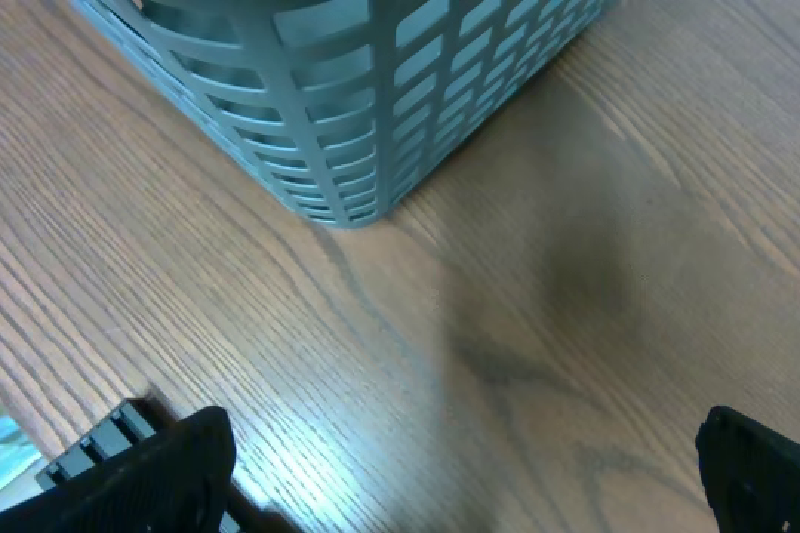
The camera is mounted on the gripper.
What advance is still needed to bring the fingertips level with the basket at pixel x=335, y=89?
Answer:
Around 9.6 cm
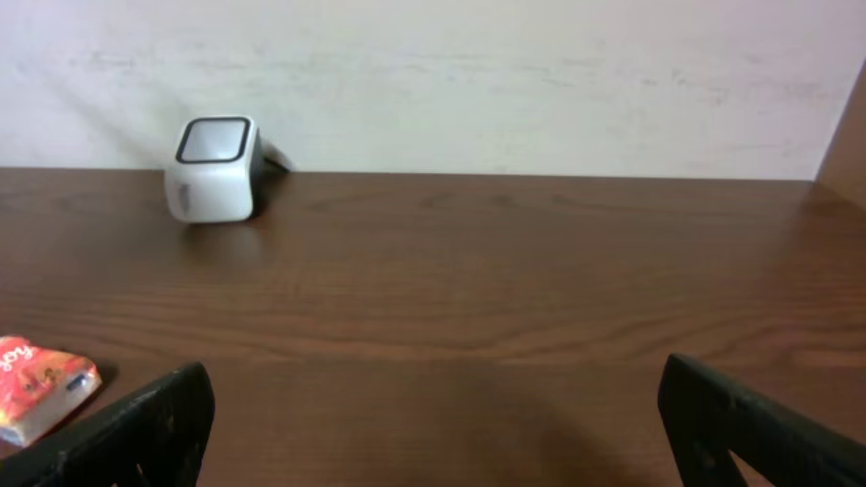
What advance is still needed to bring the fingertips level with the orange-red packet?
Answer:
Around 12.7 cm
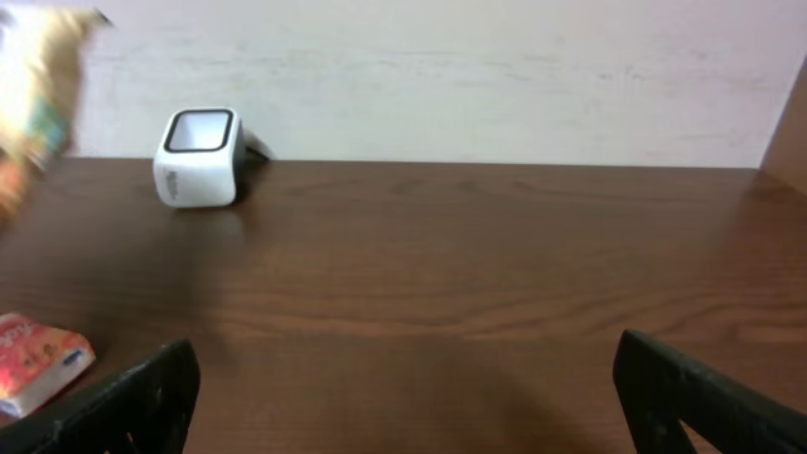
What advance is still needed to bring the fingertips level with the orange-red packet at pixel x=46, y=353?
Answer:
Around 12.6 cm
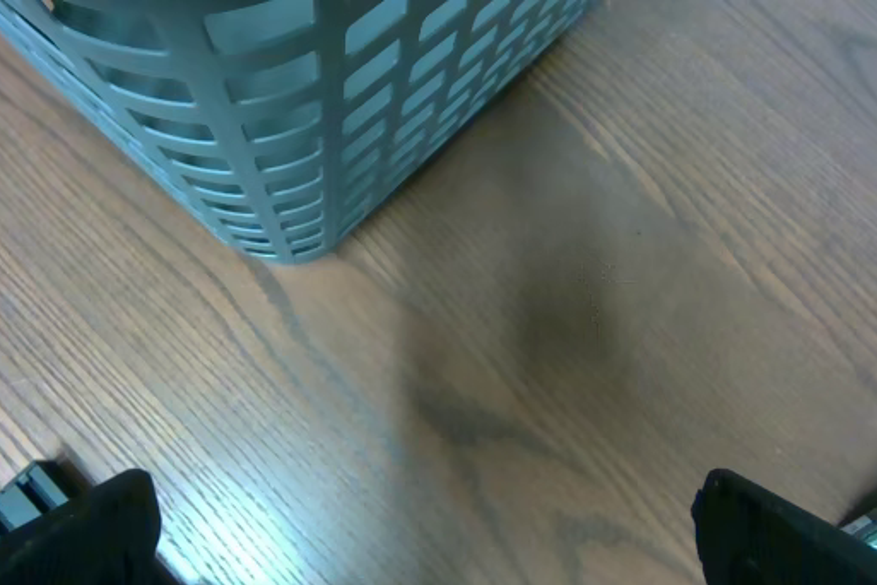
What advance is still needed to bring the fingertips level with the basket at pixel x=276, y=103?
Answer:
Around 9.6 cm
